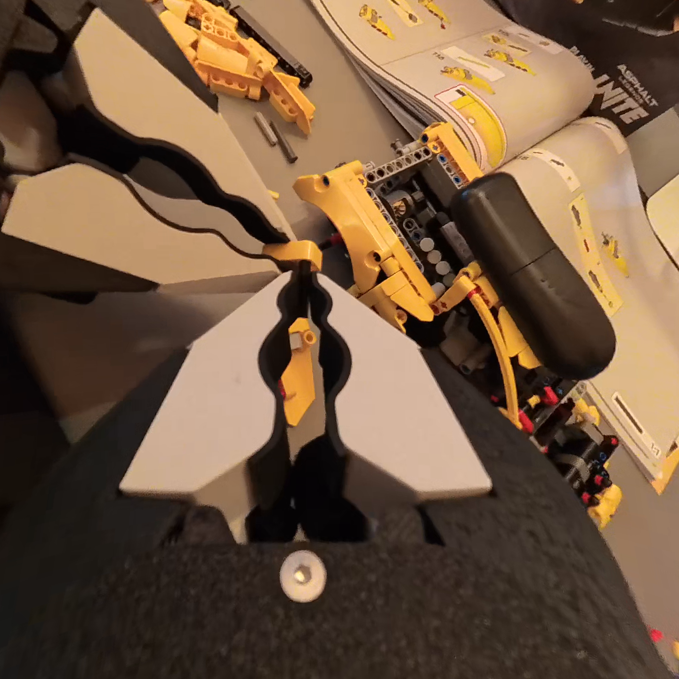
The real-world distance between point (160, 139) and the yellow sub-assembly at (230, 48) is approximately 17.5cm.
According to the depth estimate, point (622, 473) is 29.3cm from the camera.
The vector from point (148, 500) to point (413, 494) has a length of 4.4cm.
